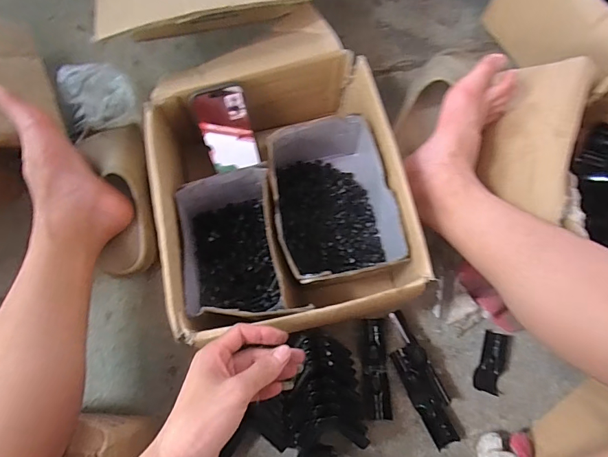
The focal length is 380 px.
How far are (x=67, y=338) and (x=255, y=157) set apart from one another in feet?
1.10

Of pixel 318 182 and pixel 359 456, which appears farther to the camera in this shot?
pixel 318 182

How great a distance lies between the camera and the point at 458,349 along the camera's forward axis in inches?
21.37

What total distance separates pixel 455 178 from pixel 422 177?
44 millimetres

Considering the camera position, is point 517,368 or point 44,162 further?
point 517,368

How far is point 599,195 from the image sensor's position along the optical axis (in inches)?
22.36

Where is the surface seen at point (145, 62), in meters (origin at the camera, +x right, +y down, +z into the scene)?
(-0.279, -0.292, 0.665)

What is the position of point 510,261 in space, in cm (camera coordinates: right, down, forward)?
(22.3, 3.5, 42.3)

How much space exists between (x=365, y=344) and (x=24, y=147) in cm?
51.5

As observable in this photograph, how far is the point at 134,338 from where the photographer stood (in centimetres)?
54.2

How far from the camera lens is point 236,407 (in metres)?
0.31

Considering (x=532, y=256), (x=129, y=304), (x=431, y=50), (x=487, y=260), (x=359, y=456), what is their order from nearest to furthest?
(x=532, y=256) → (x=487, y=260) → (x=359, y=456) → (x=129, y=304) → (x=431, y=50)

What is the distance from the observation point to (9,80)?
21.61 inches

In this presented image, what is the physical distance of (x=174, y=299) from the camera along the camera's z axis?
0.42 m

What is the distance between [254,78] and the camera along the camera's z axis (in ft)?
1.64

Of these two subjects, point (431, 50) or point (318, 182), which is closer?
point (318, 182)

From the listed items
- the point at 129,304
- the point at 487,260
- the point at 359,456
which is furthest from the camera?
the point at 129,304

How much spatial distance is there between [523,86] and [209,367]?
563mm

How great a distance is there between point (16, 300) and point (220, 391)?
28.6cm

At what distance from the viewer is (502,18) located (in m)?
0.64

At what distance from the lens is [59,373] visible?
1.323ft

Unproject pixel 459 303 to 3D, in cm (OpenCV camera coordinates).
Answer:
(21.5, 10.3, 53.9)

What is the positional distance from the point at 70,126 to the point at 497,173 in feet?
2.11
